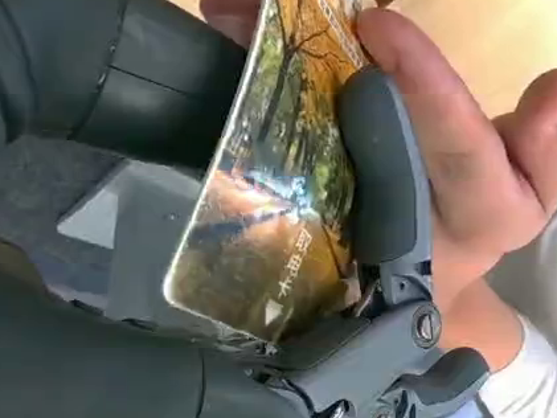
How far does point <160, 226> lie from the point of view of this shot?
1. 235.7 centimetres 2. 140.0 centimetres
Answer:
2
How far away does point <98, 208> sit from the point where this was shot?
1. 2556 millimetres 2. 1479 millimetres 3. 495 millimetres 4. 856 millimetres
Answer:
2
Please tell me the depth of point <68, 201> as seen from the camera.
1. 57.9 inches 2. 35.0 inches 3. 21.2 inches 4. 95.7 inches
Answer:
1
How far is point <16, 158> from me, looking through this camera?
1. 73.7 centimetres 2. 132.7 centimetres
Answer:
2
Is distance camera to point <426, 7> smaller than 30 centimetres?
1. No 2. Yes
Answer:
1
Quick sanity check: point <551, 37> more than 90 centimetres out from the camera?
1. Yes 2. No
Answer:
2
